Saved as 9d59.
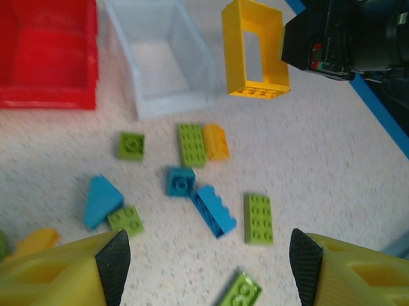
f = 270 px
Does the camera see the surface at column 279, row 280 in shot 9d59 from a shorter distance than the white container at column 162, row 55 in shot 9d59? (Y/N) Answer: Y.
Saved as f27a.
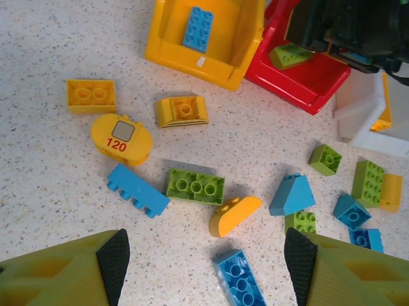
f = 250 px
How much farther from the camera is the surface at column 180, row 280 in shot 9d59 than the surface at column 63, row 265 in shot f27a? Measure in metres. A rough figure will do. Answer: 0.24 meters.
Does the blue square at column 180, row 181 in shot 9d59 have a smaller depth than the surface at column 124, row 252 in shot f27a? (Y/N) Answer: N.
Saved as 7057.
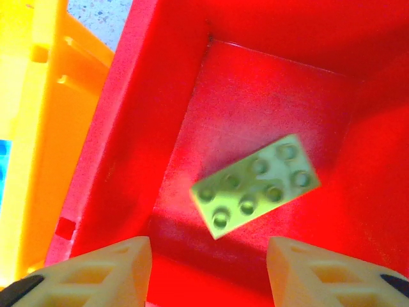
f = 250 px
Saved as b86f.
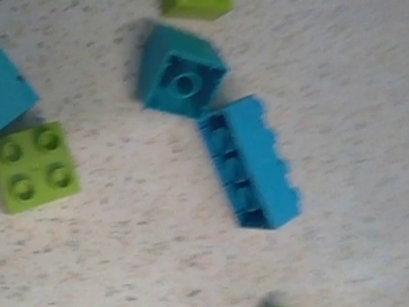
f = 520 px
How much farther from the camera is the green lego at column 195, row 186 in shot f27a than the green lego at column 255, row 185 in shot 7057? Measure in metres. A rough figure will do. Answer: 0.15 meters.
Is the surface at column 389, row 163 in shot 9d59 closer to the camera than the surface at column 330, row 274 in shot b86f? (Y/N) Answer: N.
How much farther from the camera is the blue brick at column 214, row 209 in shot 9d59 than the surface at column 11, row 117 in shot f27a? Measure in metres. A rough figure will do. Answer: 0.07 meters.
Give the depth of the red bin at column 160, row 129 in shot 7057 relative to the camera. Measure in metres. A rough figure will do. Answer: 0.13 meters.
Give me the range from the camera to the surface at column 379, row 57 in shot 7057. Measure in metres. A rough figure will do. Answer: 0.12 meters.
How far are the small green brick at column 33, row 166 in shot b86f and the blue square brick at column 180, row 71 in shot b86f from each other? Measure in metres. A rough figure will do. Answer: 0.08 meters.
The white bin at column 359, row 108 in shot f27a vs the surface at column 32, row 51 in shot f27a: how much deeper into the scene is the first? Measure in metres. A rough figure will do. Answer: 0.07 meters.
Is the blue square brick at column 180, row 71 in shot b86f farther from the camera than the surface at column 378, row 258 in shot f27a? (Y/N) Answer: Y.
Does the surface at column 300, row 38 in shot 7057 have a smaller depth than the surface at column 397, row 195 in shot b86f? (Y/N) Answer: Y.
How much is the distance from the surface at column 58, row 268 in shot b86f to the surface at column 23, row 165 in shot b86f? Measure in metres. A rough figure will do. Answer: 0.05 meters.
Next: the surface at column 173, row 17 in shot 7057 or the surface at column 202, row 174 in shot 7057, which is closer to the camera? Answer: The surface at column 173, row 17 in shot 7057.
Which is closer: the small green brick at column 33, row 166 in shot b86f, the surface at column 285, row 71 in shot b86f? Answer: The small green brick at column 33, row 166 in shot b86f.
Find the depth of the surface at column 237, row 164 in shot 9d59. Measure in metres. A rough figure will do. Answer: 0.41 meters.
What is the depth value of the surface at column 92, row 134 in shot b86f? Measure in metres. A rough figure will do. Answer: 0.24 meters.
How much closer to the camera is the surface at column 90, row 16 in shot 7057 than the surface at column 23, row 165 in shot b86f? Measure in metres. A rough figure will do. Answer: 0.03 meters.
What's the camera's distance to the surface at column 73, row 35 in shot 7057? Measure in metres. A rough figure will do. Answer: 0.10 meters.
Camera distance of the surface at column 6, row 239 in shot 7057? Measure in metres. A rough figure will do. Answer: 0.09 meters.
